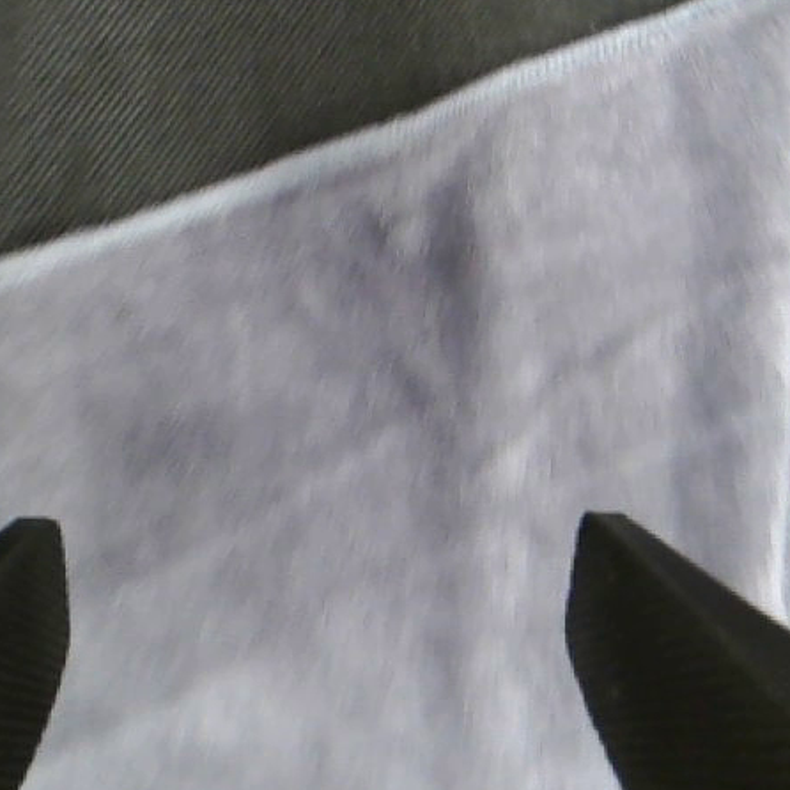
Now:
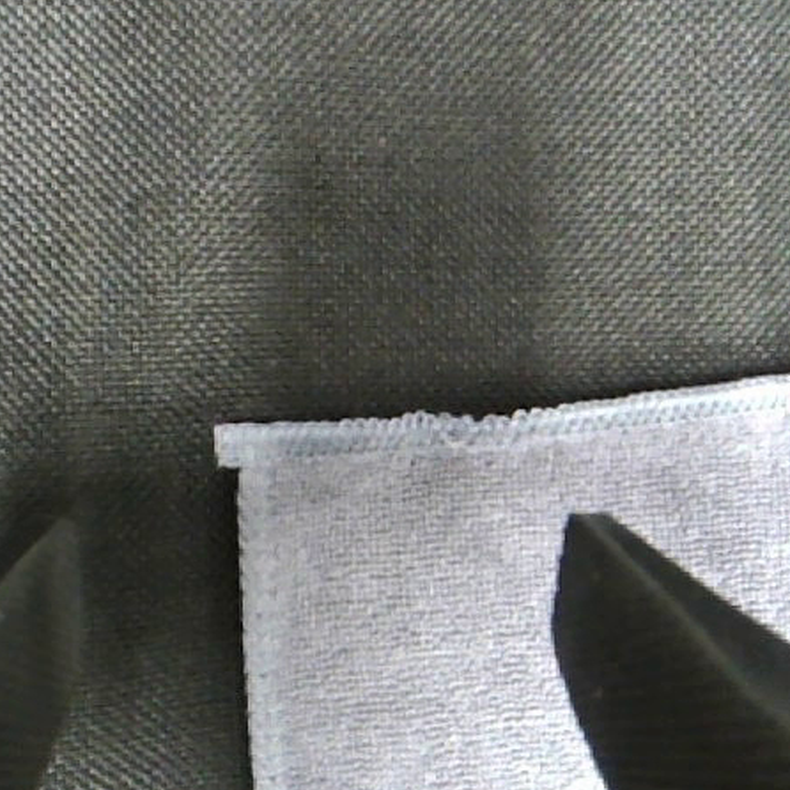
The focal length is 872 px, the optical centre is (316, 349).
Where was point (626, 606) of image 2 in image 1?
on the gripper
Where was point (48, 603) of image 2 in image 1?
on the gripper
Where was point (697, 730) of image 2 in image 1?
on the gripper
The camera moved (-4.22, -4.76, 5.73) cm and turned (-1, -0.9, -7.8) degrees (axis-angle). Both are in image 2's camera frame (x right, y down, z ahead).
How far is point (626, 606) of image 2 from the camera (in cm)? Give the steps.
In image 1: it moves with the camera, so can't triangulate
Depth: about 9.9 cm
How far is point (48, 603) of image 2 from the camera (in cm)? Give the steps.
In image 1: it moves with the camera, so can't triangulate
Depth: about 10.5 cm
